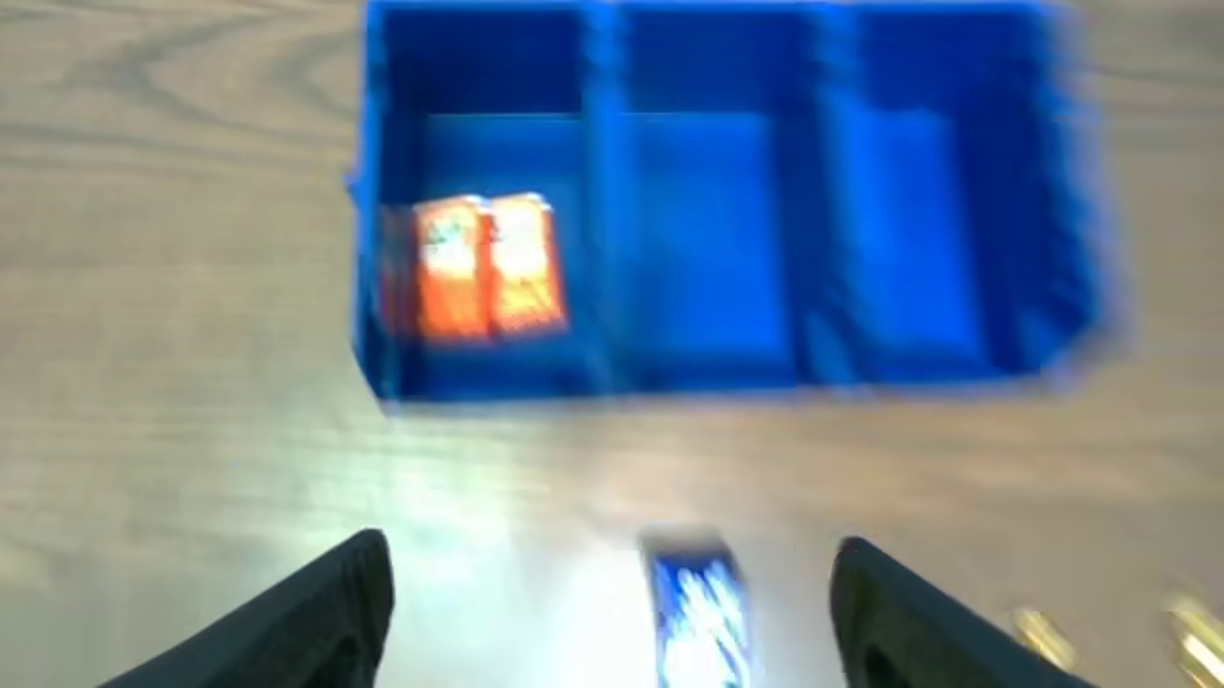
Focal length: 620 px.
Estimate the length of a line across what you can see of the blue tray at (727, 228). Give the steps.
Actual size ≈ 29.8 cm
Opposite edges: (354, 202), (1094, 202)
Size in pixels = 1094 - 354 = 740 px
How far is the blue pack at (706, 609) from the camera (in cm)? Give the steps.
Actual size ≈ 4.2 cm
Opposite edges: (654, 615), (749, 605)
Size in pixels = √((749 - 654)² + (615 - 605)²) = 96 px
Distance from the camera = focal length · actual size / size in pixels = 620 · 4.2 / 96 = 27.1 cm
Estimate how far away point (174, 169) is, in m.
0.319
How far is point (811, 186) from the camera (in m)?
0.287
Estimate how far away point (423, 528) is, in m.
0.292
